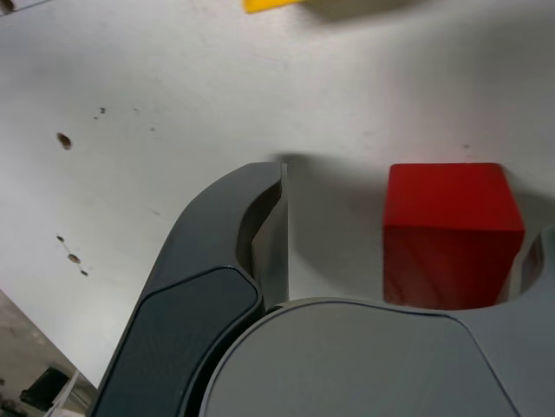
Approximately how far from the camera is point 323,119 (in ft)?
0.428

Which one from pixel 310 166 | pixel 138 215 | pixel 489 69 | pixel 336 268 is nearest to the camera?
pixel 489 69

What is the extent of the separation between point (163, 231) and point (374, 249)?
4.83 inches

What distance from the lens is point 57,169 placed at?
203 millimetres

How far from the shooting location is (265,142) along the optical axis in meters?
0.145

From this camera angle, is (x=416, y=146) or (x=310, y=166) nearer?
(x=416, y=146)

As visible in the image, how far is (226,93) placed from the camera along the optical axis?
0.452 feet

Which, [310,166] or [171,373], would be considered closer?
[171,373]

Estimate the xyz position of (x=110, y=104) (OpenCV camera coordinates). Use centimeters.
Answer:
(-7.8, -5.0, 16.0)

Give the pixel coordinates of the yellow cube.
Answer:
(270, 4)

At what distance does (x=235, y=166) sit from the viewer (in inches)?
6.22

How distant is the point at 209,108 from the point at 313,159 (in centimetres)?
4.9

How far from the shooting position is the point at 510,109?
0.355 ft

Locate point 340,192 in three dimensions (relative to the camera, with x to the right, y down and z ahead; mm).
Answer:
(28, -7, 147)

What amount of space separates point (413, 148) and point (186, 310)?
9.9 centimetres

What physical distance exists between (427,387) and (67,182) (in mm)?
222

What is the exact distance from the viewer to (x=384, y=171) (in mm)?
135

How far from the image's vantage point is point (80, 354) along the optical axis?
1.277 feet
